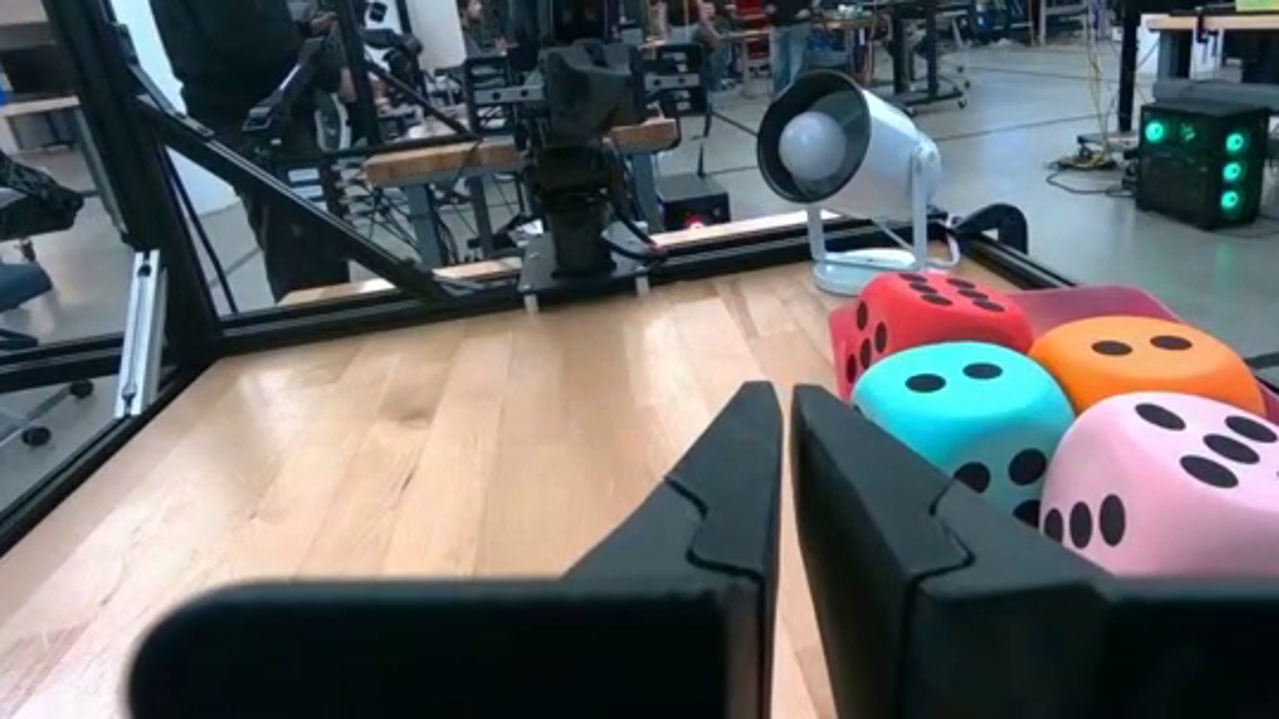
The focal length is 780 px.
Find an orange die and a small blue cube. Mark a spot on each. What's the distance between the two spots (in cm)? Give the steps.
Orange die: pixel (1111, 358), depth ≈ 34.0 cm
Small blue cube: pixel (963, 396), depth ≈ 32.4 cm
Gap in the image plane ≈ 7.2 cm
Depth gap = 34.0 - 32.4 = 1.6 cm
Distance = sqrt(gap in the image plane^2 + depth gap^2) = sqrt(7.2^2 + 1.6^2) = 7.4 cm
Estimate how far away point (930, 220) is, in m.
0.734
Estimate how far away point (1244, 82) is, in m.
3.499
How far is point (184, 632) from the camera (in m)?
0.035
